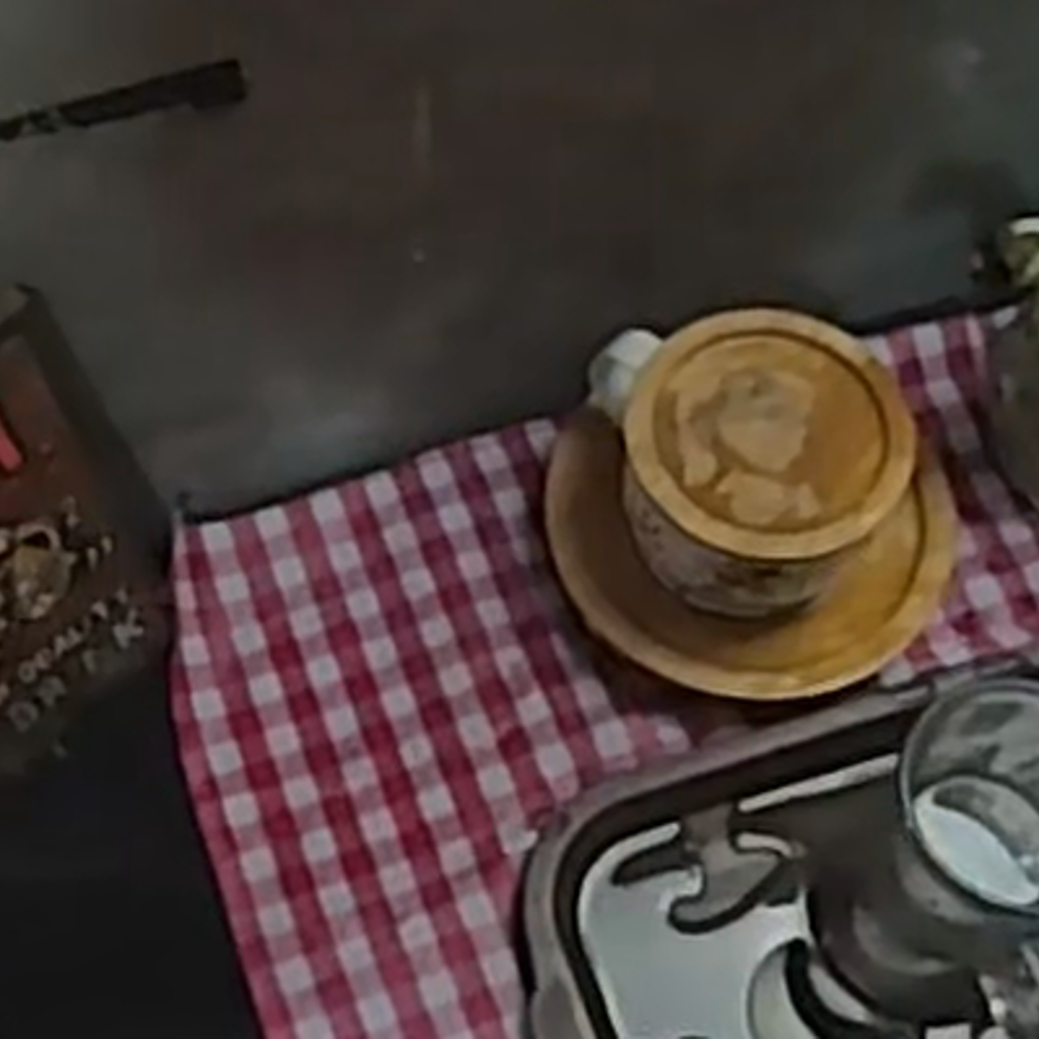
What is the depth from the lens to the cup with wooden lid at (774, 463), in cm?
74.1
